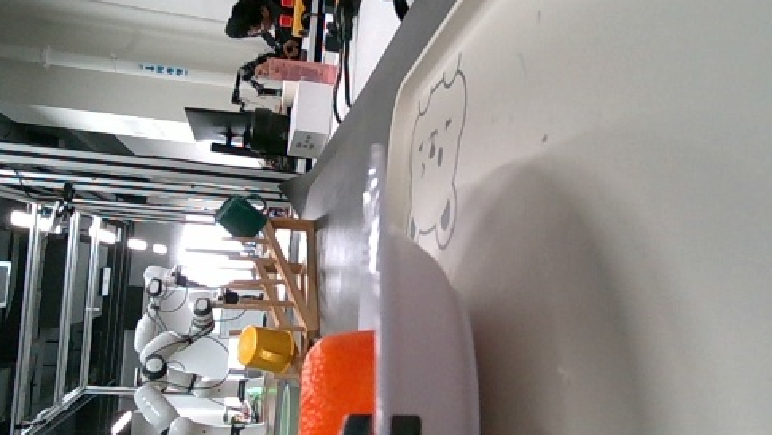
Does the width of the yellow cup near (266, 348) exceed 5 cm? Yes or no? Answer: yes
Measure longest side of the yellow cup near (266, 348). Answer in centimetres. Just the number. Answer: 8.9
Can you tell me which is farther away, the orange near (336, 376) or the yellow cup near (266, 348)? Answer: yellow cup
